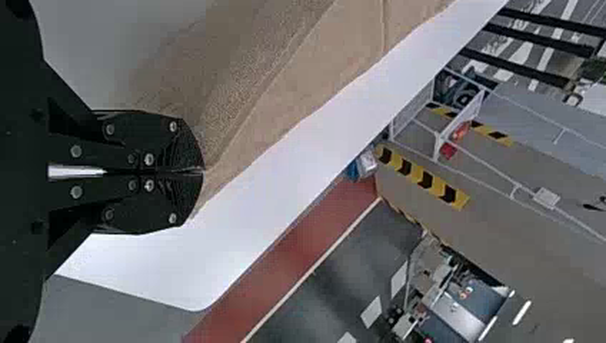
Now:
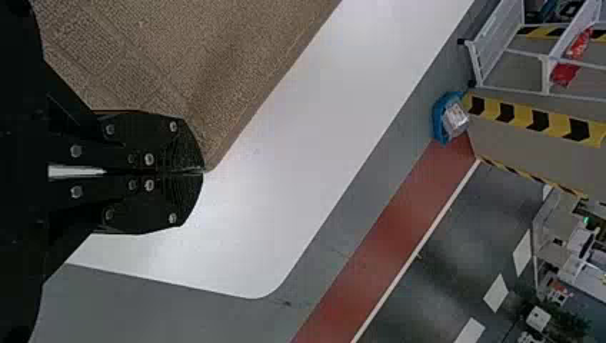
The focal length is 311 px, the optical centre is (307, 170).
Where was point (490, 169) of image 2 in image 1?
[387, 207]
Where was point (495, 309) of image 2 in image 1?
[368, 325]
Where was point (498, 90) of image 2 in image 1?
[403, 147]
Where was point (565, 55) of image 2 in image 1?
[451, 136]
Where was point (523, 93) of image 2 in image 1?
[420, 155]
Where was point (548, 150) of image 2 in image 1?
[428, 204]
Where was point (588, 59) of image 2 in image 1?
[464, 146]
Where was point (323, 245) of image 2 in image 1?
hidden
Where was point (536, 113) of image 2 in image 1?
[425, 174]
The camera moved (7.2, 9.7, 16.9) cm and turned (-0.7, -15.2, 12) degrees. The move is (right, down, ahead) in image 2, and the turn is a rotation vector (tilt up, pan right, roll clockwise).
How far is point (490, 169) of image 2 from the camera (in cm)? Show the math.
Same point in image 1: (387, 207)
Lens distortion: small
Corrected for the turn = (387, 207) rotated by (0.7, 15.2, -12) degrees = (490, 178)
Parallax in y = 178 − 169 = 9 px, too small to triangulate
Estimated depth ≈ 310.5 cm
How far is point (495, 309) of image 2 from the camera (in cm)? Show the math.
Same point in image 1: (368, 325)
Lens distortion: small
Corrected for the turn = (368, 325) rotated by (0.7, 15.2, -12) degrees = (495, 310)
Parallax in y = 310 − 309 = 1 px, too small to triangulate
Estimated depth ≈ 654.6 cm
